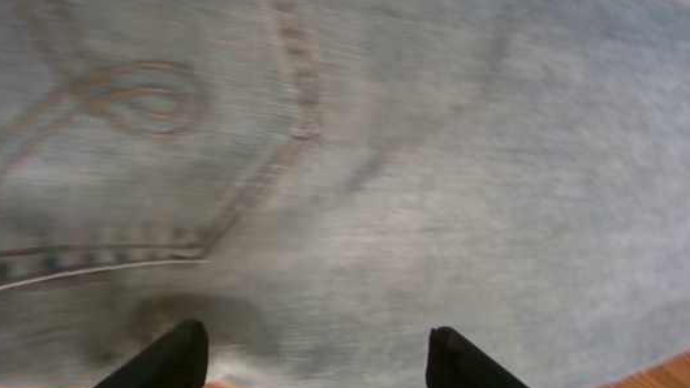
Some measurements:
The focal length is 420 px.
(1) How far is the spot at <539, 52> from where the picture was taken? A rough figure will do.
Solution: 19 centimeters
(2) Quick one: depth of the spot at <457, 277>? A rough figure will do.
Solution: 19 centimeters
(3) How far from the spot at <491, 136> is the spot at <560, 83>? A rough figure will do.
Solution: 4 centimeters
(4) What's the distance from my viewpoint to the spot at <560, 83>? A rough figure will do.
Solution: 20 centimeters
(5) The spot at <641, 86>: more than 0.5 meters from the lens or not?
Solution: No
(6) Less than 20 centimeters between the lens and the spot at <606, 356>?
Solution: No
